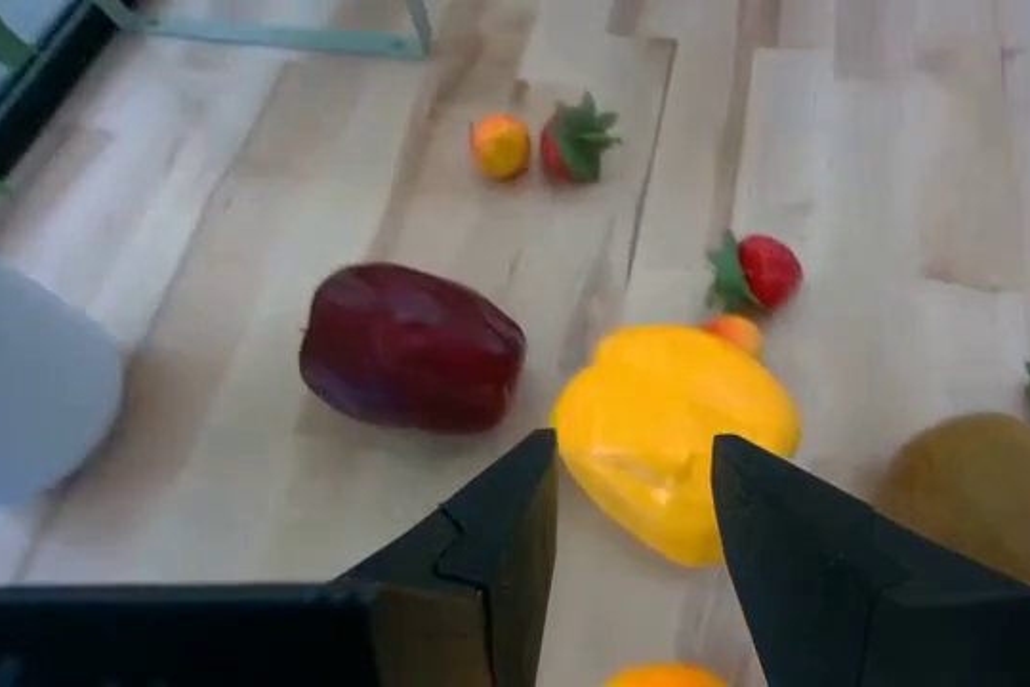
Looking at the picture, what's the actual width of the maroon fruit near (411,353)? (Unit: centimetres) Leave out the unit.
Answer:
7.7
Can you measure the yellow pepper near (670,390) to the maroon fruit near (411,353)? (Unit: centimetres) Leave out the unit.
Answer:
9.1
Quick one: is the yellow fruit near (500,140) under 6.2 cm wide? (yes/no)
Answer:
yes
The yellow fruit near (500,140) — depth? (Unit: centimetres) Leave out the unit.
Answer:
30.1
